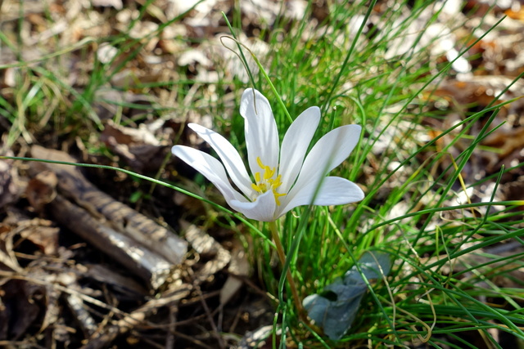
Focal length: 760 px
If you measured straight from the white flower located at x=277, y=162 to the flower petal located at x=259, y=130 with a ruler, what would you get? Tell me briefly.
About 0.3 in apart.

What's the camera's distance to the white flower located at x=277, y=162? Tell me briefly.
That's 7.0 in.

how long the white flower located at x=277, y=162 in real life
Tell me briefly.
About 1.7 in.

